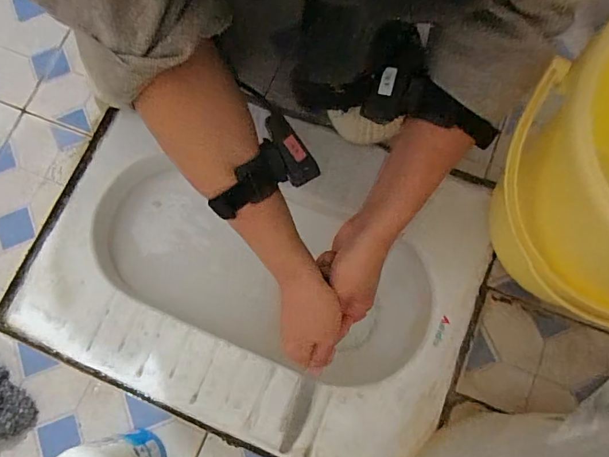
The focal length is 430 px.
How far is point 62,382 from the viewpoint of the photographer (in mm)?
472

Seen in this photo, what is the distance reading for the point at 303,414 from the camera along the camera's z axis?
46.6 centimetres

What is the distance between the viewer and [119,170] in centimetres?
57.2

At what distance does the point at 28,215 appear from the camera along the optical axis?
0.53m

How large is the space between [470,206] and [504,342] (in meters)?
0.16

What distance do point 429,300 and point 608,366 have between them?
19.8cm

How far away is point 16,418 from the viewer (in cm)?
44.5

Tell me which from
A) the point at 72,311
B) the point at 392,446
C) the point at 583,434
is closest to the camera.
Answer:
the point at 583,434

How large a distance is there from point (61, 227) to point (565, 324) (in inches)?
24.18

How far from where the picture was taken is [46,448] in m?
0.45

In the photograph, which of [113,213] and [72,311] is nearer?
[72,311]

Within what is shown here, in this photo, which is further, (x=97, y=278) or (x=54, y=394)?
(x=97, y=278)

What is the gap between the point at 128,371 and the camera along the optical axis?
1.583 ft

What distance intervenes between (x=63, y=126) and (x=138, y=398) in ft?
1.19

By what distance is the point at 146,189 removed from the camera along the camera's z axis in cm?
59.3

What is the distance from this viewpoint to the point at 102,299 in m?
0.51

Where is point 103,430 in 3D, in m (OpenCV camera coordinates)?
(-0.227, 0.228, 0.455)

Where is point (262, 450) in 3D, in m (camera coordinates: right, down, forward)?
(-0.047, 0.247, 0.452)

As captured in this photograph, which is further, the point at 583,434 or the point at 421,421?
the point at 421,421

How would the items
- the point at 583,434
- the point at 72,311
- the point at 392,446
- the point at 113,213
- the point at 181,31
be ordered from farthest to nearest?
the point at 113,213 > the point at 72,311 > the point at 392,446 > the point at 181,31 > the point at 583,434

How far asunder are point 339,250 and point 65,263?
13.48 inches

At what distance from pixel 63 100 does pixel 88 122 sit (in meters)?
0.04

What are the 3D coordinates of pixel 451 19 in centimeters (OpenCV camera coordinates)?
(12.1, -17.1, 37.7)
